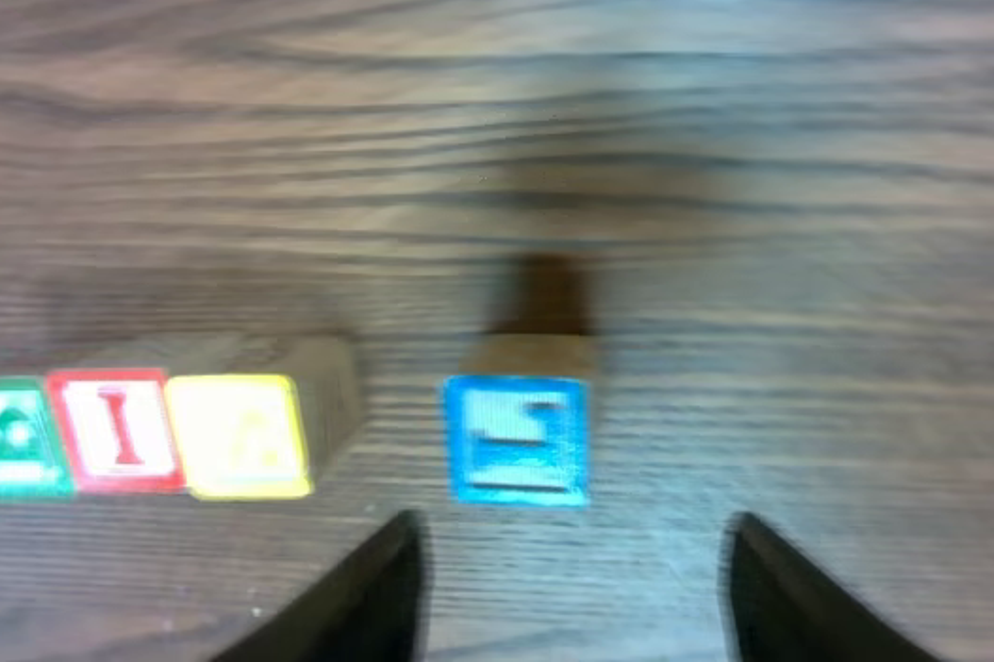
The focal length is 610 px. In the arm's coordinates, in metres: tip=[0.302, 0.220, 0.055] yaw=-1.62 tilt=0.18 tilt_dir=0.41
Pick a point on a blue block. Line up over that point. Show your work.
Blue block: at (513, 415)
Where the gripper would land: (586, 445)
Gap right in the picture ~ -0.015 m
Gap up in the picture ~ 0.006 m
Picture right, in the arm's axes = (cos(yaw), sin(yaw)) = (cos(-1.62), sin(-1.62)) = (-0.049, -0.999)
Picture up, in the arm's axes = (-sin(yaw), cos(yaw)) = (0.999, -0.049)
Move = gap right * picture right + gap up * picture up = -0.015 * (-0.049, -0.999) + 0.006 * (0.999, -0.049) = (0.007, 0.015) m
Target = tip + move = (0.302, 0.220) + (0.007, 0.015) = (0.309, 0.235) m
Length of the move = sqrt(0.007**2 + 0.015**2) = 0.017 m
Lined up before the move (within 0.02 m)? 0.017 < 0.02, so yes
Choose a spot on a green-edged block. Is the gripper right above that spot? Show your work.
Green-edged block: at (19, 447)
Where the gripper would land: (586, 445)
Gap right in the picture ~ -0.134 m
Gap up in the picture ~ -0.008 m
Picture right, in the arm's axes = (cos(yaw), sin(yaw)) = (cos(-1.62), sin(-1.62)) = (-0.049, -0.999)
Picture up, in the arm's axes = (-sin(yaw), cos(yaw)) = (0.999, -0.049)
Move = gap right * picture right + gap up * picture up = -0.134 * (-0.049, -0.999) + (-0.008) * (0.999, -0.049) = (-0.001, 0.134) m
Target = tip + move = (0.302, 0.220) + (-0.001, 0.134) = (0.301, 0.354) m
Length of the move = sqrt((-0.001)**2 + 0.134**2) = 0.134 m
Lined up (within 0.02 m)? 0.134 >= 0.02, so no
